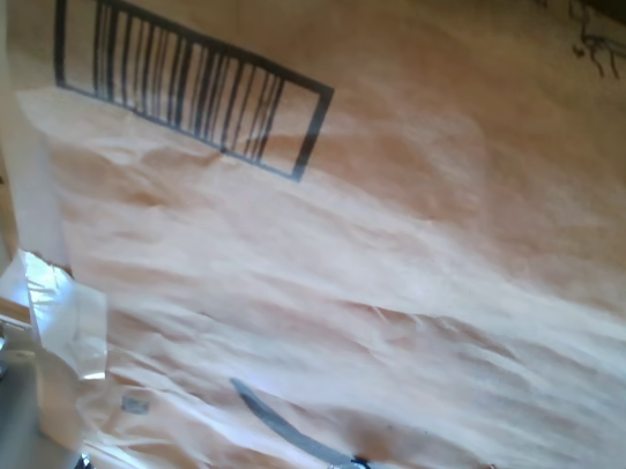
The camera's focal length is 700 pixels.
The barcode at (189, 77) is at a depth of 7.1 in.
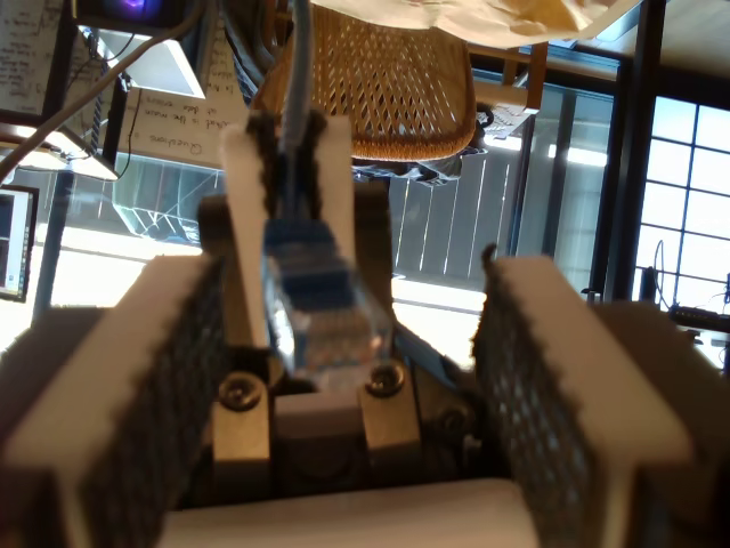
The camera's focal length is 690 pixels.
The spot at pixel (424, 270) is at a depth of 129.9 in.
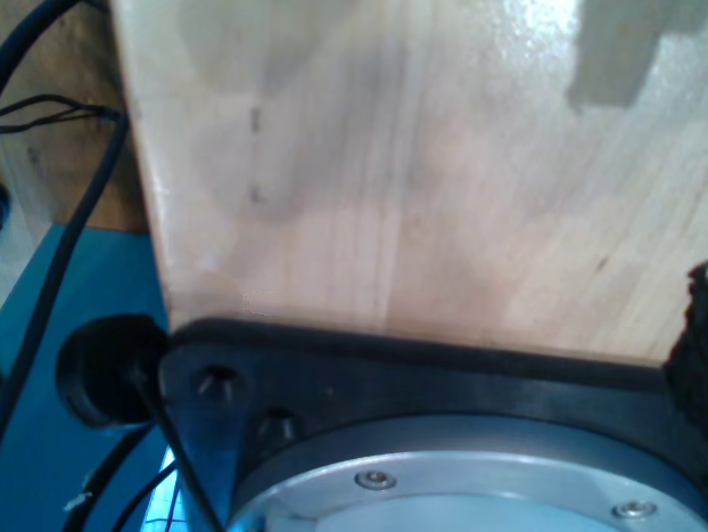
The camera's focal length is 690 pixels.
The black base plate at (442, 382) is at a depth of 5.3 in.
